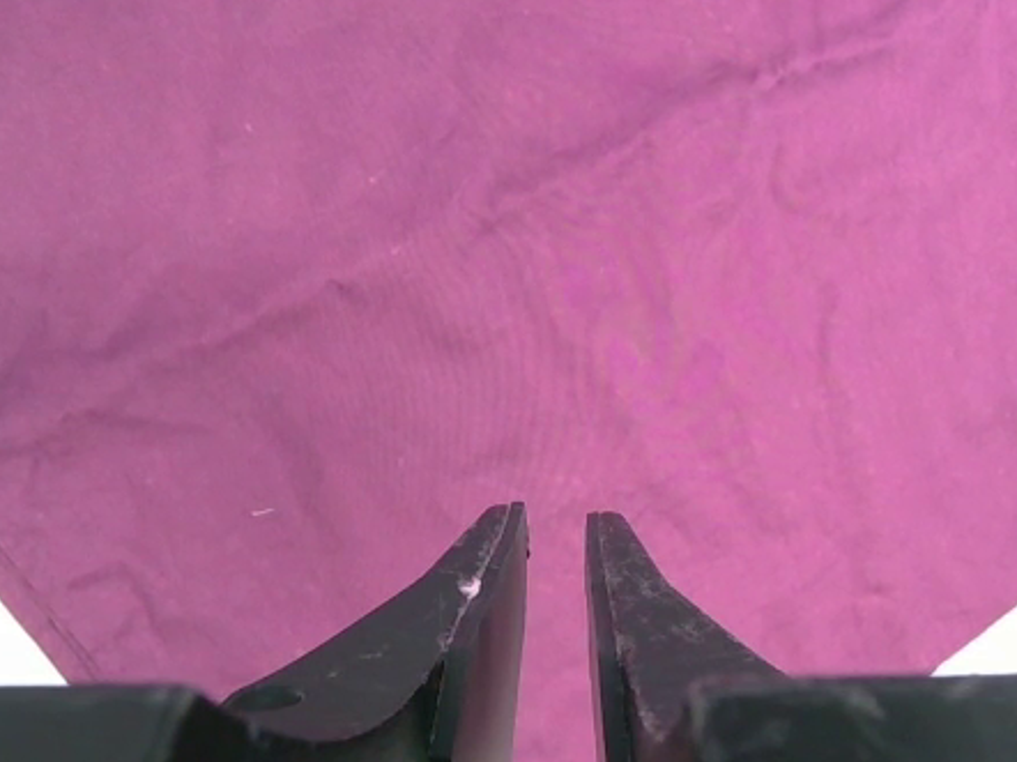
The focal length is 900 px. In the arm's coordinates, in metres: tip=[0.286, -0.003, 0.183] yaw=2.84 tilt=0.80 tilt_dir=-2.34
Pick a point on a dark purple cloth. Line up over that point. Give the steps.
Dark purple cloth: pixel (314, 210)
Where the gripper would land: (356, 384)
Offset right in the image ~ -0.011 m
Offset up in the image ~ 0.057 m
Image right, in the arm's axes = (cos(yaw), sin(yaw)) = (cos(2.84), sin(2.84)) = (-0.955, 0.297)
Image up, in the arm's axes = (-sin(yaw), cos(yaw)) = (-0.297, -0.955)
Move = offset right * image right + offset up * image up = -0.011 * (-0.955, 0.297) + 0.057 * (-0.297, -0.955) = (-0.006, -0.058) m
Goal = tip + move = (0.286, -0.003) + (-0.006, -0.058) = (0.280, -0.061) m
Distance to move = sqrt((-0.006)**2 + (-0.058)**2) = 0.058 m
Lined up to begin with (within 0.02 m)? 0.058 >= 0.02, so no
